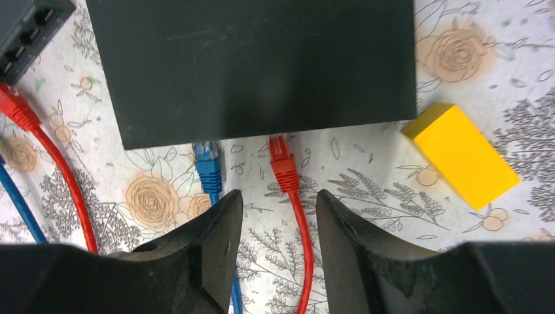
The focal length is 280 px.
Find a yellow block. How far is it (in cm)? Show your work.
Pixel: (462, 154)
Opposite edges: (440, 173), (483, 135)
Apparent span = √((483 - 440)² + (173 - 135)²) = 57 px
Actual span ≈ 2.6 cm
Distance from the camera = focal length × actual span / apparent span = 280 × 2.6 / 57 = 12.8 cm
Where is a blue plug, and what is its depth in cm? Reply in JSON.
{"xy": [208, 164], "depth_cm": 16.5}
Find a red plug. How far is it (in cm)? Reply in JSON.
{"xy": [281, 163], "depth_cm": 16.5}
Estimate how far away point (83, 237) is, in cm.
21.4
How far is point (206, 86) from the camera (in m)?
0.144
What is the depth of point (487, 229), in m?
0.166
